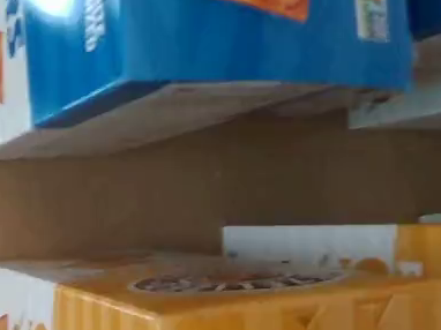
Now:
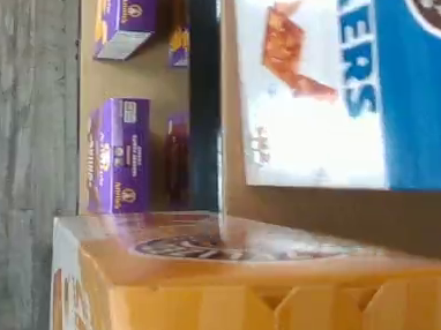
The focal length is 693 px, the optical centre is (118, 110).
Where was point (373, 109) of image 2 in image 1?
[21, 43]
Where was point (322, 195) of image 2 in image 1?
[51, 169]
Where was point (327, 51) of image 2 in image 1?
out of view
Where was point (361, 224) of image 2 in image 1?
[93, 198]
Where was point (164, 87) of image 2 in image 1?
out of view
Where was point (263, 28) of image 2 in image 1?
out of view
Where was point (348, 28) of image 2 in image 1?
out of view
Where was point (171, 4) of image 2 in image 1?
out of view
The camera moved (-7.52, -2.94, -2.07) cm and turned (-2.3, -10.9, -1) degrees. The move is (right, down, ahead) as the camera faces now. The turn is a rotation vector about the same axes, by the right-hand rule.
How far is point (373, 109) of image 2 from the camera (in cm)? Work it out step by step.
Match in image 1: (21, 43)
Lens distortion: small
Without the rotation = (21, 43) rotated by (2.3, 10.9, 1) degrees = (155, 15)
Shift in x = 155 - 373 = -218 px
Pixels from centre = 155 - 118 = 37 px
Depth = (focal length * move right - pixels from centre * move ahead) / shift = (693 * (-7.52) - 37 * (-2.07)) / (-218) = (-5211.36 - (-76.59)) / (-218) = -5134.77 / (-218) = 23.6 cm
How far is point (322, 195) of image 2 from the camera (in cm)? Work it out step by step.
Match in image 1: (51, 169)
Lens distortion: small
Without the rotation = (51, 169) rotated by (2.3, 10.9, 1) degrees = (182, 141)
Shift in x = 182 - 322 = -140 px
Pixels from centre = 182 - 118 = 64 px
Depth = (focal length * move right - pixels from centre * move ahead) / shift = (693 * (-7.52) - 64 * (-2.07)) / (-140) = (-5211.36 - (-132.48)) / (-140) = -5078.88 / (-140) = 36.3 cm
